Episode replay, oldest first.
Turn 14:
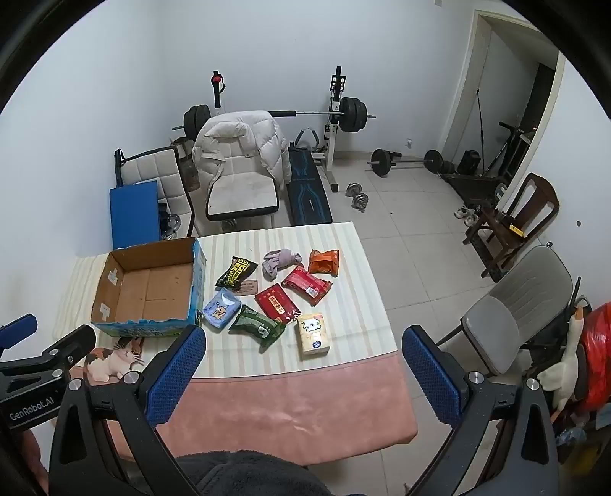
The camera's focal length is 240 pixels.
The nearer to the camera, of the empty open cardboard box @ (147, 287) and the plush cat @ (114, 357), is the plush cat.
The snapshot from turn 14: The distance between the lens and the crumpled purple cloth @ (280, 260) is 2.2 feet.
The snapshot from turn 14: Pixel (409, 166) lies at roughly 8.1 feet from the camera.
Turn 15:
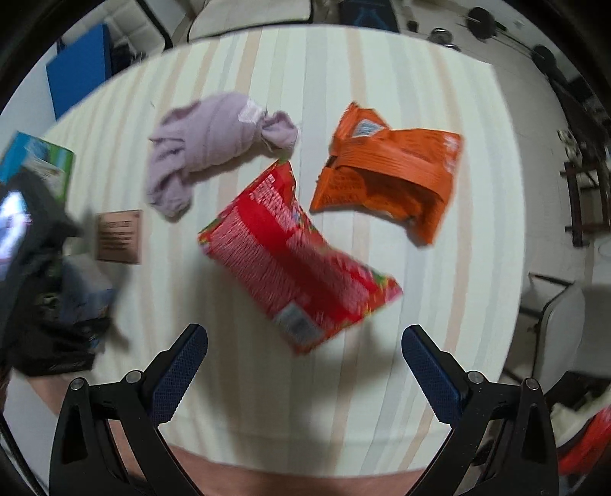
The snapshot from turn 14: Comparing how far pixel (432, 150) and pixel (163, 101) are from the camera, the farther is pixel (432, 150).
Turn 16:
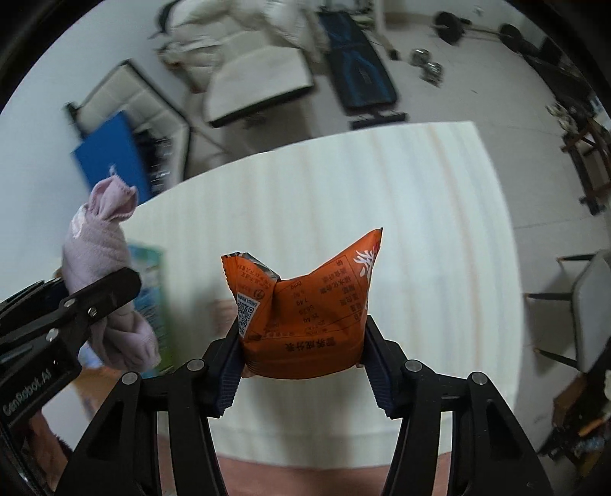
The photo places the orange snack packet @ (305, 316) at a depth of 0.3 feet.
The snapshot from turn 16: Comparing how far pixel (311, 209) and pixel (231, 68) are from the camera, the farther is pixel (231, 68).
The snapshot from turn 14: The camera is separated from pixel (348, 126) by 5.6 feet.
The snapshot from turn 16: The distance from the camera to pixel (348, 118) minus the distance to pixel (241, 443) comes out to 2.4 feet.
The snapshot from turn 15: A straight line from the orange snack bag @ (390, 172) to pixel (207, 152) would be 0.3 feet long.
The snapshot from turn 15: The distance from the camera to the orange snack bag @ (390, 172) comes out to 0.4 feet.
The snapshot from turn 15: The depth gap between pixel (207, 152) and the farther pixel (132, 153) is 0.1 feet.
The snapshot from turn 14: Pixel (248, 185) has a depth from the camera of 4.5 feet.
